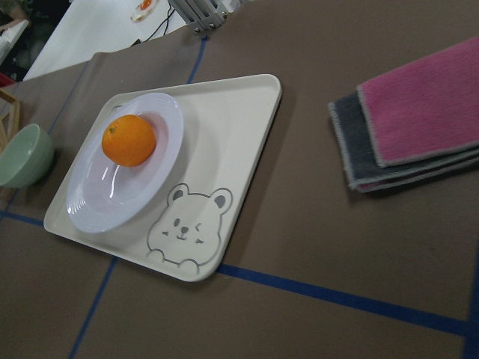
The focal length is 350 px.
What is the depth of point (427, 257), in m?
0.263
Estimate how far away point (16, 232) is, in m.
0.560
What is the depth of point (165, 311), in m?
0.357
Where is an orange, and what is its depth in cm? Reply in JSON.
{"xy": [129, 141], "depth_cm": 42.5}
